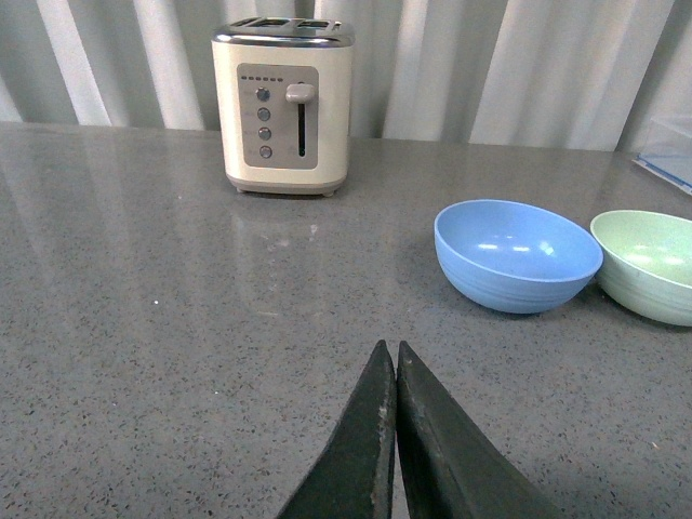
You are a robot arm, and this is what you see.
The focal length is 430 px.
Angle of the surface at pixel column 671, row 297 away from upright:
13 degrees
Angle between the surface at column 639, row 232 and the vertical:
28 degrees
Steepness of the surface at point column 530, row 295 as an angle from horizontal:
75 degrees
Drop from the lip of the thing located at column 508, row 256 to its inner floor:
46 millimetres
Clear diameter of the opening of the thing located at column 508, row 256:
128 millimetres
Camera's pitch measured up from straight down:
58 degrees
